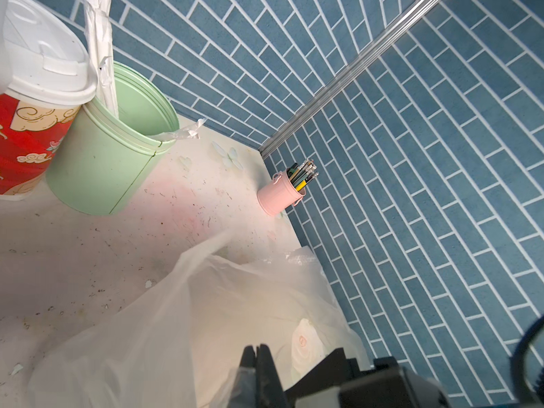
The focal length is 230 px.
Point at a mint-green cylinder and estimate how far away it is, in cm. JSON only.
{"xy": [108, 155], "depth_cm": 25.2}
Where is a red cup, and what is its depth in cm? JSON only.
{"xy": [10, 133], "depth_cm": 18.9}
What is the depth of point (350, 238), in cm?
73.8
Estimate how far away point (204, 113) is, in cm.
67.2
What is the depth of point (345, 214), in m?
0.750
